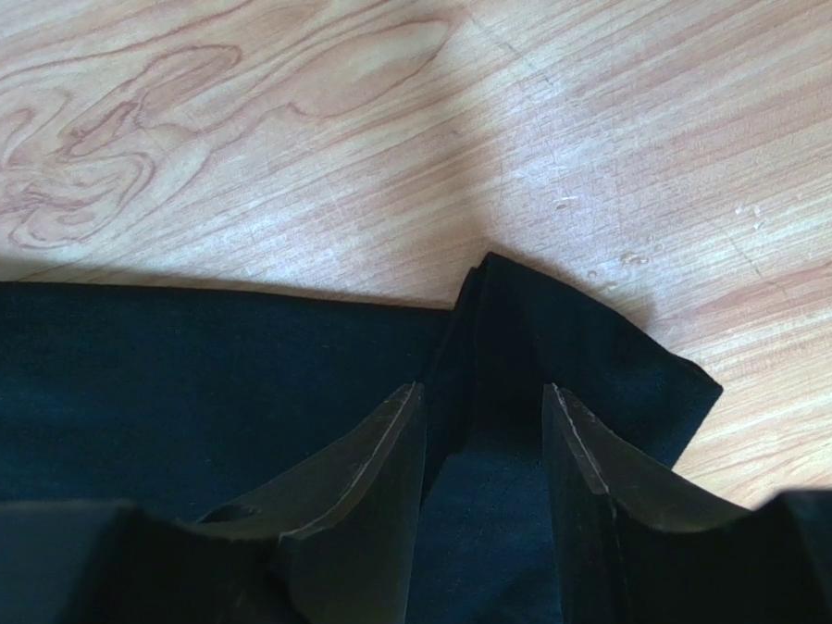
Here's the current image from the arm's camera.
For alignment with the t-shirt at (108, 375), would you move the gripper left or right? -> Left.
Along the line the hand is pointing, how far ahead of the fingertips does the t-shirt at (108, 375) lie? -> About 0.021 m.
